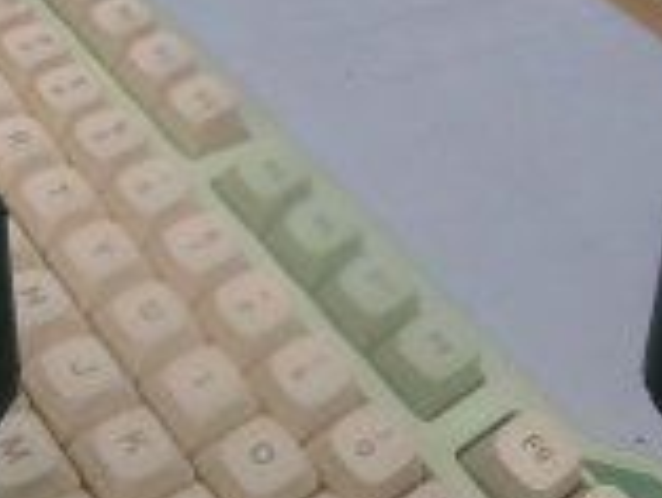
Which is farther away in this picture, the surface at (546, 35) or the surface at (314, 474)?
The surface at (546, 35).
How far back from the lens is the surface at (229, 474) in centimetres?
16.7cm.
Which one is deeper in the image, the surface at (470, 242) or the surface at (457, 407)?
The surface at (470, 242).
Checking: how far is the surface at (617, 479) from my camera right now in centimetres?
19.2cm.
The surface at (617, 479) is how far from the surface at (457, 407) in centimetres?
3.5cm.
